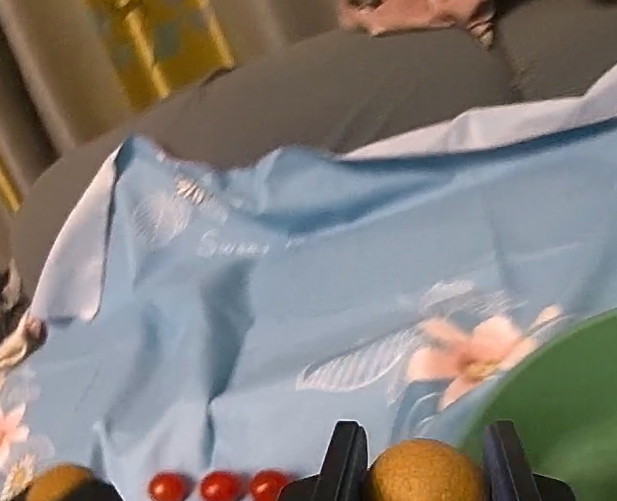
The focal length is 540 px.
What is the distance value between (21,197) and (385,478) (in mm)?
1263

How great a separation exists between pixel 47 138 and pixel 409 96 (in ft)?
2.95

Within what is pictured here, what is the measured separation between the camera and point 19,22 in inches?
37.05

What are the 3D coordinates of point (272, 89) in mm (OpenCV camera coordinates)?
(-50, -201, 654)

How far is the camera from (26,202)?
2.603ft

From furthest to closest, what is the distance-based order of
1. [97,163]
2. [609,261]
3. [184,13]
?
[184,13]
[97,163]
[609,261]

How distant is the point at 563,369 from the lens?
230 millimetres

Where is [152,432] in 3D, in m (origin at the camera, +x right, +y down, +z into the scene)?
(-0.126, 0.137, 0.390)

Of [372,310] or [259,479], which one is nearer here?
[259,479]

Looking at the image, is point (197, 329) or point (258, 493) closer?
point (258, 493)

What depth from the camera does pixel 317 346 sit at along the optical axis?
0.43 metres

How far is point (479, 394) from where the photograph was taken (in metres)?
0.28

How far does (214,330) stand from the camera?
46.7 centimetres

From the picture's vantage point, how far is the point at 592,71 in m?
0.51

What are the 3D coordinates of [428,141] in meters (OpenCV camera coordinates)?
(0.129, -0.122, 0.573)

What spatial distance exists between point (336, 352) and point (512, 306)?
0.447 ft

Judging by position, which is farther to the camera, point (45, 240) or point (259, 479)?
point (45, 240)

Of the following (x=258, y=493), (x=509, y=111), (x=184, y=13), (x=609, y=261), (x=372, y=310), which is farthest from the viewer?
(x=184, y=13)

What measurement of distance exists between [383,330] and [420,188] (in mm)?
238

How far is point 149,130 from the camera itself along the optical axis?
0.69 m

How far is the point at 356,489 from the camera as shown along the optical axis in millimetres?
99

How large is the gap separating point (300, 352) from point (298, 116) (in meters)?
0.31

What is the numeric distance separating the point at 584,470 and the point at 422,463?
18.9cm
